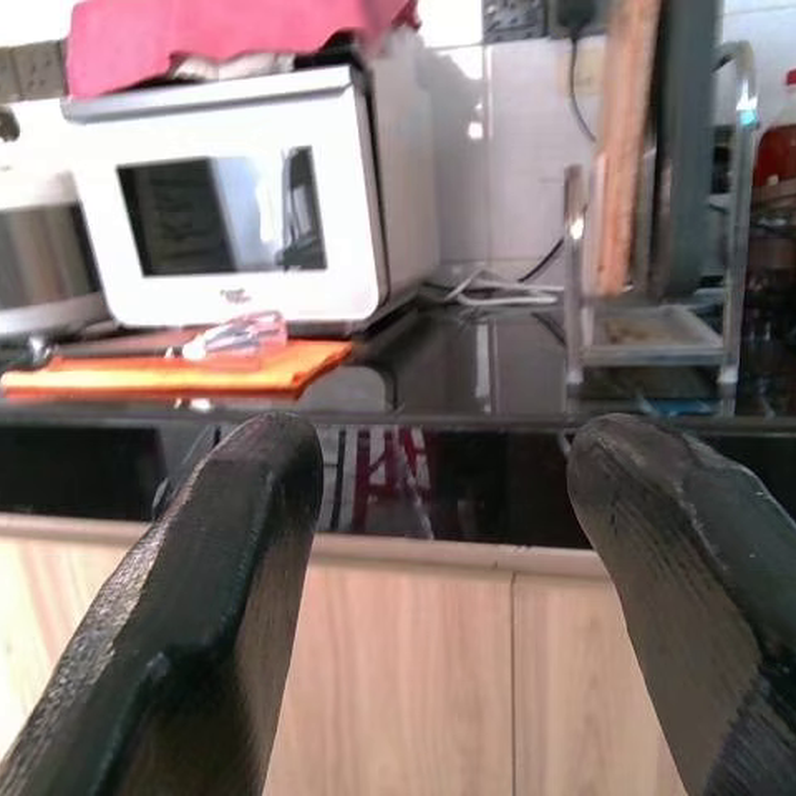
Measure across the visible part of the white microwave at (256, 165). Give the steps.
Actual size ≈ 22.1 cm
Edge pixels: (240, 79), (286, 318)
Apparent size = √((286 − 240)² + (318 − 79)²) = 243 px
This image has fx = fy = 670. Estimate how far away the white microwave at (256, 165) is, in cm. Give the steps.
Depth = focal length × actual size / apparent size = 670 × 22.1 / 243 = 60.9 cm
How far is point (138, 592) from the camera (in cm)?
6.1
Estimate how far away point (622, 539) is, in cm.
8.6
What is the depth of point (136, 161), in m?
0.656
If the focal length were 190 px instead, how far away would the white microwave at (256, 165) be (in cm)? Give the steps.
Depth = focal length × actual size / apparent size = 190 × 22.1 / 243 = 17.3 cm
